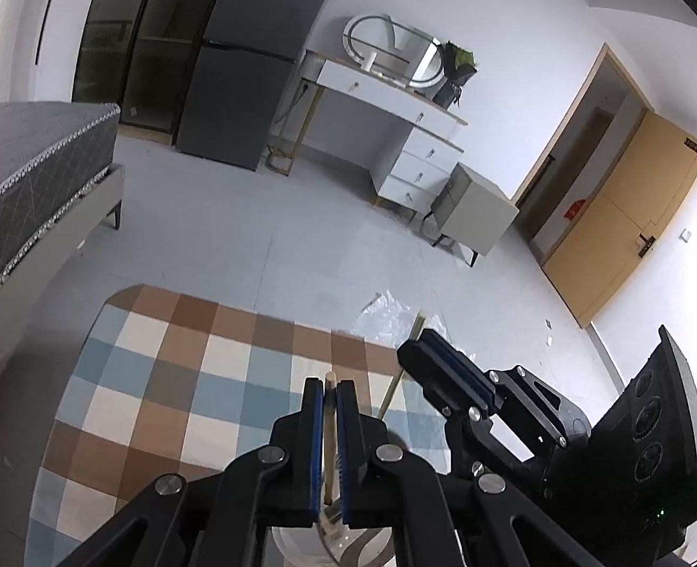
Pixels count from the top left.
So how far away from us is the spot at (516, 194) in this picture?
[A] 236 cm
[B] 489 cm
[C] 164 cm
[D] 340 cm
A
What's the z-distance of the checked rug near (200, 373) from the camera?
[A] 82 cm
[B] 178 cm
[C] 38 cm
C
Given the spot at (547, 349) and the spot at (276, 60), return the one farther from the camera.
[A] the spot at (547, 349)
[B] the spot at (276, 60)
A
Judging by depth only, is the spot at (603, 279) nearer to the viewer than the spot at (257, 81)?
[A] No
[B] Yes
A
Give me the depth of the spot at (306, 505).
[A] 10 cm
[B] 6 cm
B
